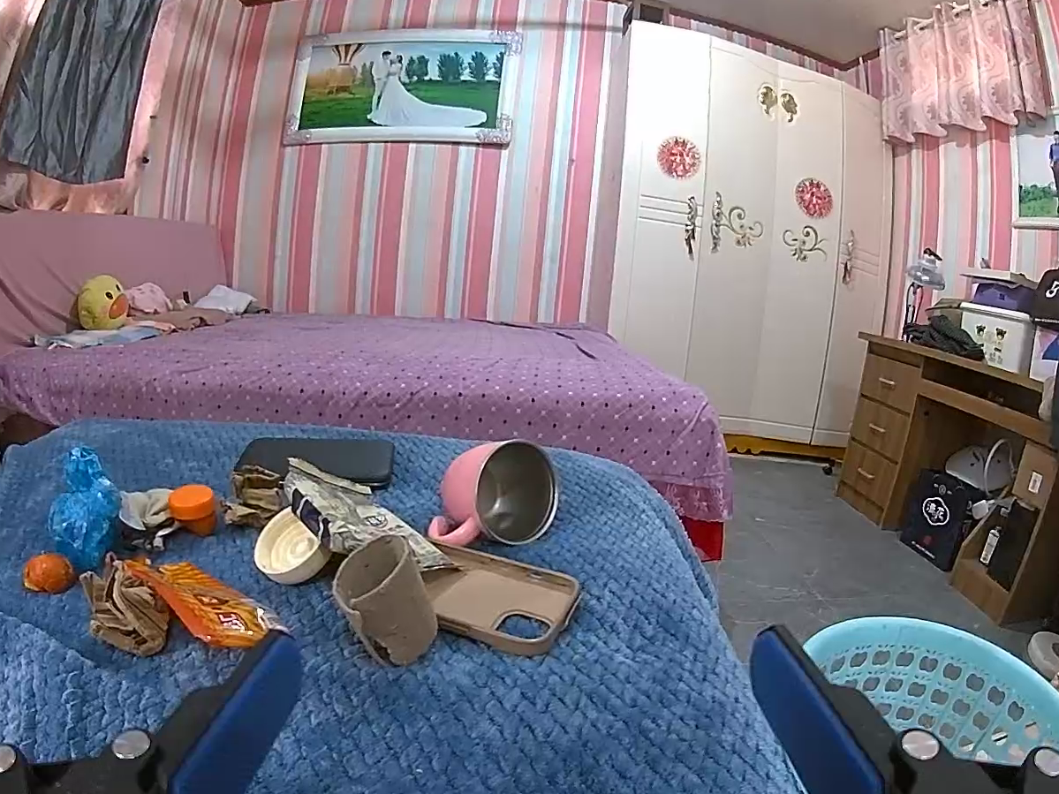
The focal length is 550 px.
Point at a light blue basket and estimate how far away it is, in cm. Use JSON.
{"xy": [964, 695], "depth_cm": 28.8}
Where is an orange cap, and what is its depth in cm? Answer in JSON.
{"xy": [193, 510], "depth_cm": 35.5}
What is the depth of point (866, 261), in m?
2.33
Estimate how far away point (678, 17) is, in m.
2.32
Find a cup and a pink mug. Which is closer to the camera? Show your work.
Cup: at (388, 598), depth ≈ 25.0 cm
Pink mug: at (501, 496), depth ≈ 45.2 cm
Compare the depths: 25.0 < 45.2
Closer to the camera: cup
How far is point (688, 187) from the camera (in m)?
2.22
